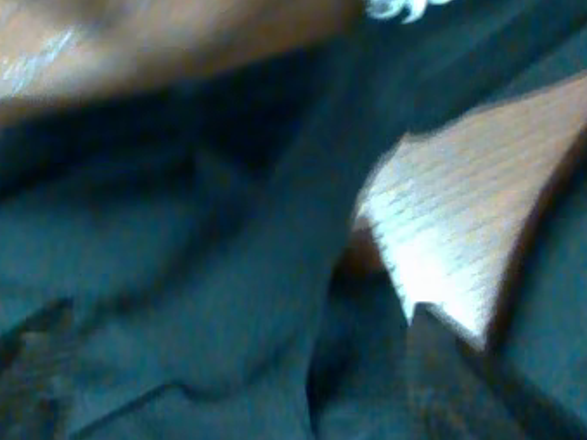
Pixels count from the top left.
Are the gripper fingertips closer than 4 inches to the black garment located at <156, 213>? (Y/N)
Y
